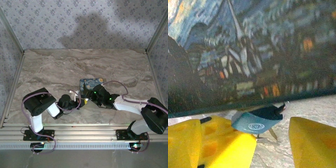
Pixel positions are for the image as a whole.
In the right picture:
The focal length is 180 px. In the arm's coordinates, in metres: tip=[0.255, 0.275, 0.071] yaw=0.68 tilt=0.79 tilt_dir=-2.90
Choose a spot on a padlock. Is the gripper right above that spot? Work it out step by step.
Padlock: at (256, 119)
Where the gripper would land: (265, 115)
Error right in the picture ≈ -0.005 m
Error up in the picture ≈ -0.003 m
Picture right, in the arm's axes = (cos(yaw), sin(yaw)) = (cos(0.68), sin(0.68)) = (0.778, 0.629)
Picture up, in the arm's axes = (-sin(yaw), cos(yaw)) = (-0.629, 0.778)
Move = error right * picture right + error up * picture up = -0.005 * (0.778, 0.629) + (-0.003) * (-0.629, 0.778) = (-0.002, -0.005) m
New position = tip + move = (0.255, 0.275) + (-0.002, -0.005) = (0.253, 0.270) m
Length of the move = sqrt((-0.002)^2 + (-0.005)^2) = 0.005 m
Lined up (within 0.02 m)? 0.005 < 0.02, so yes
